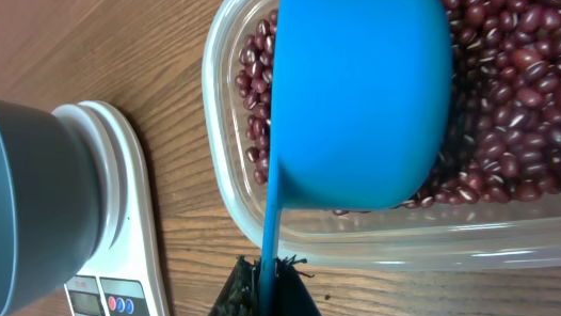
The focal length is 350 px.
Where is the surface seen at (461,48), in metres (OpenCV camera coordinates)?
(0.066, -0.040, 0.126)

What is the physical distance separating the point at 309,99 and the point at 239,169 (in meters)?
0.064

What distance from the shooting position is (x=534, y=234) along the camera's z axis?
0.091 meters

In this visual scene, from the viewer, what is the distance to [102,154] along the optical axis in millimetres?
265

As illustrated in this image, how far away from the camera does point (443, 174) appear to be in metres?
0.130

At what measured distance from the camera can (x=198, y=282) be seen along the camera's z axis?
0.266m

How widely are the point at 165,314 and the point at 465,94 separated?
266mm

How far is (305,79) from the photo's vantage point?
92 mm

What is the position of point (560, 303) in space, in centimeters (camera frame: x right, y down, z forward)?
(11.4, 5.9, 14.2)

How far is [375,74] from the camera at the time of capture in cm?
9.2

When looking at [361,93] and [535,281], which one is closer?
[361,93]

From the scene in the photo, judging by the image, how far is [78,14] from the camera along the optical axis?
35.8cm

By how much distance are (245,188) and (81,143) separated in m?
0.183

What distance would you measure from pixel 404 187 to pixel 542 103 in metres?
0.053

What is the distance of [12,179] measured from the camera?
0.203m

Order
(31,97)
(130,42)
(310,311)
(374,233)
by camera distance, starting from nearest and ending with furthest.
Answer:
(310,311) → (374,233) → (130,42) → (31,97)

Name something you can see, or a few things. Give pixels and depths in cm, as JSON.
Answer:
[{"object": "tub", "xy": [384, 235], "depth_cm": 11.5}, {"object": "scale", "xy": [112, 274], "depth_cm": 29.7}, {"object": "scoop", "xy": [363, 82], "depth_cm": 9.2}]

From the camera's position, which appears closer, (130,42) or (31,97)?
(130,42)
